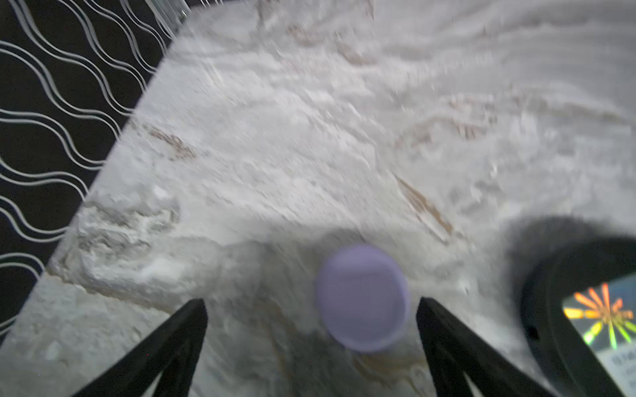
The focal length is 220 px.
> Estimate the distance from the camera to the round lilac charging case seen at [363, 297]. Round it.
0.12m.
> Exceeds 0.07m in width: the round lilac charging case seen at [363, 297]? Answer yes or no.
No.
